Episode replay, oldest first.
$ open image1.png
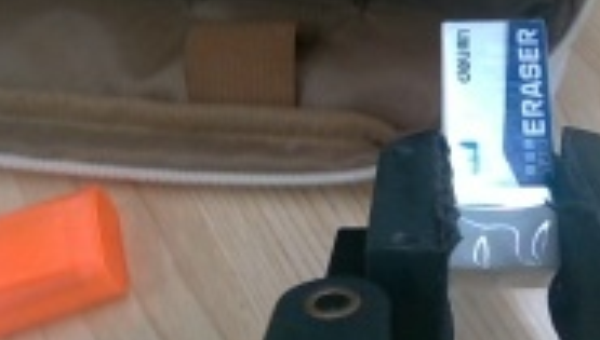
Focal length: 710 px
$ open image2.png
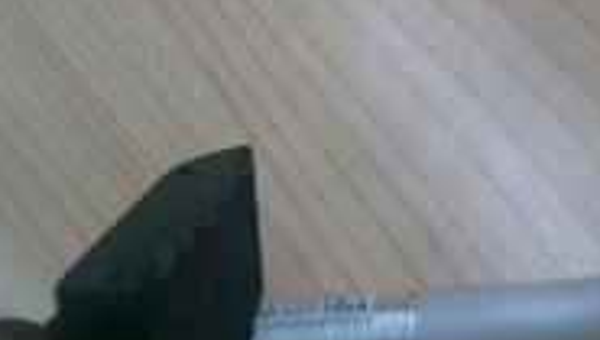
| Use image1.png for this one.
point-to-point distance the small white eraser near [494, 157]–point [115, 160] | 0.10 m |
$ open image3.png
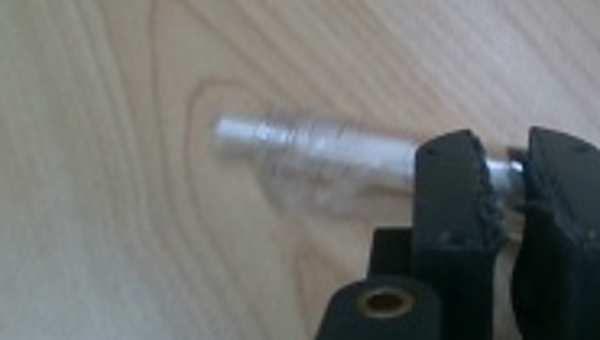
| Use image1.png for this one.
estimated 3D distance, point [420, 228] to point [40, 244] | 0.10 m |
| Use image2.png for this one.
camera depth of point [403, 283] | 0.12 m |
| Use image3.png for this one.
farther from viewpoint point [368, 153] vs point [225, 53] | Point [225, 53] |
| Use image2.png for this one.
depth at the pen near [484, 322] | 0.11 m |
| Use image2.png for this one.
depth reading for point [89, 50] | 0.16 m |
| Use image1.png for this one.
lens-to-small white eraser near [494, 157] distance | 0.09 m |
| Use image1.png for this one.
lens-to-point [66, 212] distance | 0.16 m |
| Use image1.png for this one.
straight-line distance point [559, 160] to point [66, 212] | 0.11 m |
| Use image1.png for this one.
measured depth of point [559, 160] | 0.09 m |
